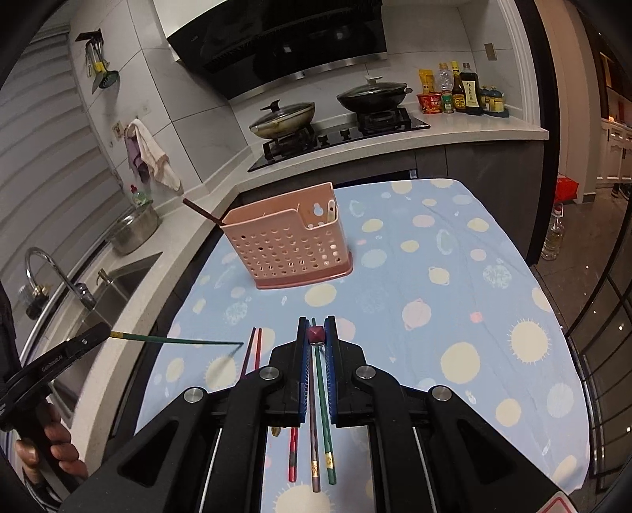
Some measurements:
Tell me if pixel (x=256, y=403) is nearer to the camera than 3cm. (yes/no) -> no
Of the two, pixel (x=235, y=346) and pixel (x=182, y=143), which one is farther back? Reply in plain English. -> Checking pixel (x=235, y=346) against pixel (x=182, y=143), the farther from the camera turns out to be pixel (x=182, y=143).
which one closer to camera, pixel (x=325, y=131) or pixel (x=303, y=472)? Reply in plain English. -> Between pixel (x=303, y=472) and pixel (x=325, y=131), the nearer to the camera turns out to be pixel (x=303, y=472).
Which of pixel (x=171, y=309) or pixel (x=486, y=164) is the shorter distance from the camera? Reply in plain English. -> Of pixel (x=171, y=309) and pixel (x=486, y=164), the lower depth value goes to pixel (x=171, y=309).
